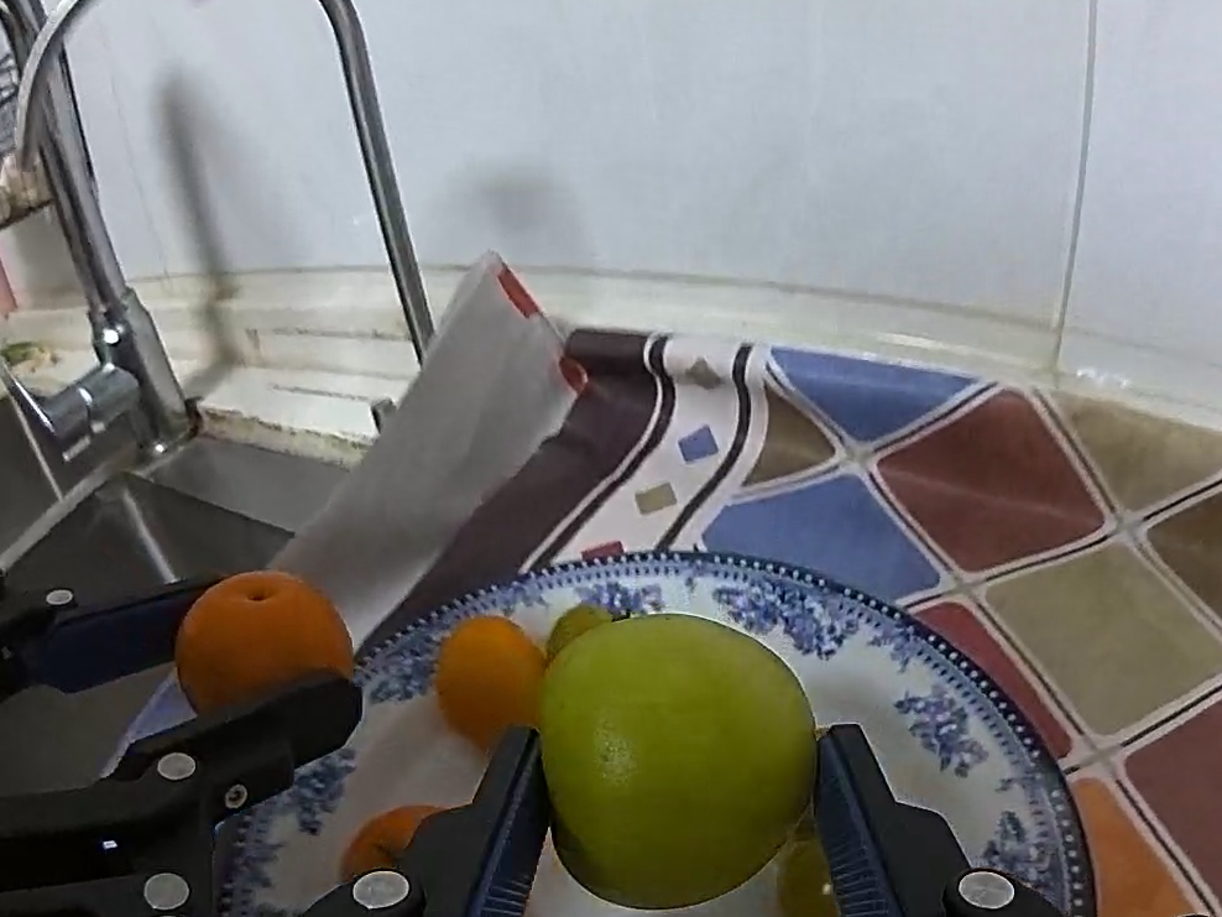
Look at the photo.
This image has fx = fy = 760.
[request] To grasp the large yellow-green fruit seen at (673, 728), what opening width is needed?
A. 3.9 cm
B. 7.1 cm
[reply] A.
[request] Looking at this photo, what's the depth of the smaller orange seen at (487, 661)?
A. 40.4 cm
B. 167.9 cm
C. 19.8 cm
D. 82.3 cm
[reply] C.
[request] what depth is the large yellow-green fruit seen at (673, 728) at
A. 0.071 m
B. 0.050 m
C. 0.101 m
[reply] C.
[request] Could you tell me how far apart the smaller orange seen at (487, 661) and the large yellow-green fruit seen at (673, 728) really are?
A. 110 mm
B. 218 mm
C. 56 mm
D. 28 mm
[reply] A.
